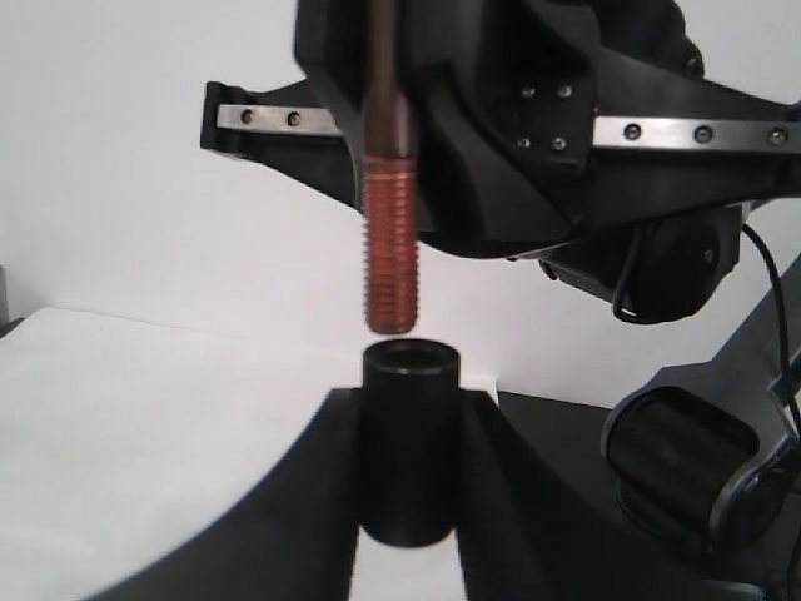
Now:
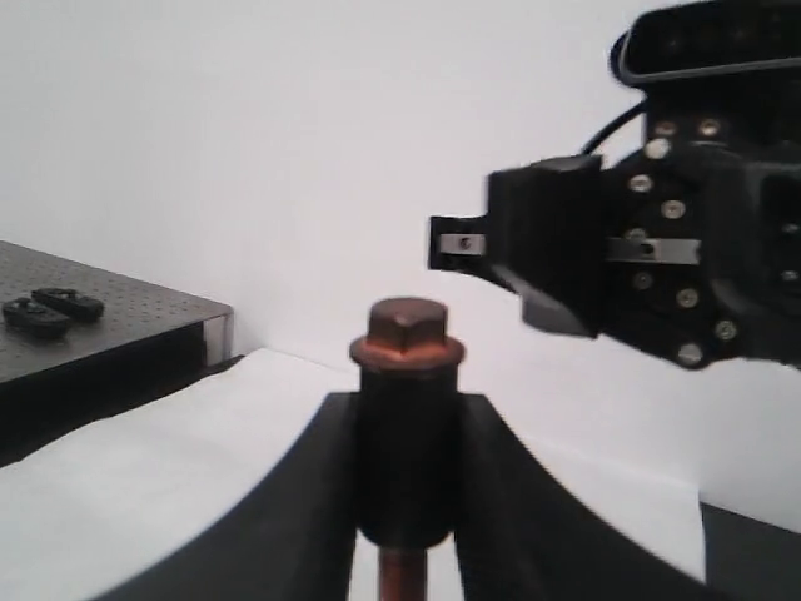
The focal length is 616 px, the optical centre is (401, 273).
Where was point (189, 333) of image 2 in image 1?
out of view
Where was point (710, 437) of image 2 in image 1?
[507, 338]
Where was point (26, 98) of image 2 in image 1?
out of view
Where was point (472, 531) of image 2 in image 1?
on the gripper
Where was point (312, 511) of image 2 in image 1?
on the gripper
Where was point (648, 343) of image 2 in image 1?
moved
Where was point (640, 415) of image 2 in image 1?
[447, 327]
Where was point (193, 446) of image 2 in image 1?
out of view
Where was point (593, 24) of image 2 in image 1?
out of view
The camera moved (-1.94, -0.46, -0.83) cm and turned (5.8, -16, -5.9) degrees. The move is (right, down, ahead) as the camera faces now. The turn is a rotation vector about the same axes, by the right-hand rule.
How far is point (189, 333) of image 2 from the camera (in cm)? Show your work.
Match in image 1: out of view, so can't triangulate
Estimated depth: about 74.8 cm
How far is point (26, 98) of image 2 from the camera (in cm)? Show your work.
Match in image 1: out of view, so can't triangulate
Estimated depth: about 89.8 cm
